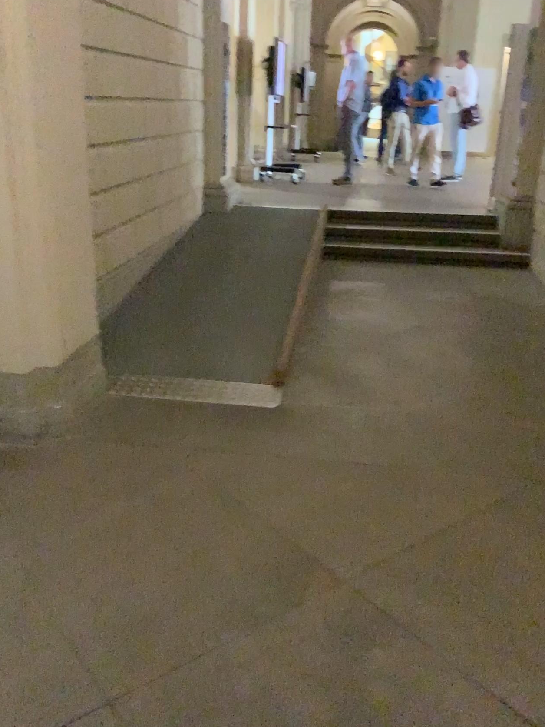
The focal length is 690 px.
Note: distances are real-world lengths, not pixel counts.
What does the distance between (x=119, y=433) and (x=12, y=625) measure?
1253 millimetres

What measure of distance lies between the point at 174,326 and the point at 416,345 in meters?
1.57

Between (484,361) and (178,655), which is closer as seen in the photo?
(178,655)

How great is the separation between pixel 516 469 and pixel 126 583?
1748 mm

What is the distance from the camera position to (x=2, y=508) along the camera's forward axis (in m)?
2.64

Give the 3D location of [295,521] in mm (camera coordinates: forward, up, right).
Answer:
(2634, -593, 86)

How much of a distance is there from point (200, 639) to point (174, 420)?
1473 mm

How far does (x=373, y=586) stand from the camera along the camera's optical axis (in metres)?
2.29

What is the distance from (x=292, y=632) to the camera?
2090 millimetres

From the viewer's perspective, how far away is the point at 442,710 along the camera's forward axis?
72.7 inches

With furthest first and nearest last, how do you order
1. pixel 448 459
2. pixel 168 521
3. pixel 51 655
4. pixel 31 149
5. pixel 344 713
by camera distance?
pixel 448 459, pixel 31 149, pixel 168 521, pixel 51 655, pixel 344 713

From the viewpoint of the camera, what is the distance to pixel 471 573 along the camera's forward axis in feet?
7.77

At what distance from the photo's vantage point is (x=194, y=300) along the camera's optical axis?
16.1 ft

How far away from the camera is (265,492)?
282 cm

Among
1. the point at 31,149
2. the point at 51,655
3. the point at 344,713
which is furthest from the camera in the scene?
the point at 31,149

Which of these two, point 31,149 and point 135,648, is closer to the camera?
point 135,648

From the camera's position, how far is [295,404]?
143 inches

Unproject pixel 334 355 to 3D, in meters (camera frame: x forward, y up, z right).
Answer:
(4.30, 0.05, 0.38)

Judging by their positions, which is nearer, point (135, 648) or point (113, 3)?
point (135, 648)

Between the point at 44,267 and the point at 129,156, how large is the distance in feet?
5.87

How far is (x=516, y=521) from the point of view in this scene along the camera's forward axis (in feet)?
8.76

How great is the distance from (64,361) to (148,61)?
2657 millimetres

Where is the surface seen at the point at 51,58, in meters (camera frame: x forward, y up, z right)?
(2.85, 1.27, -0.92)
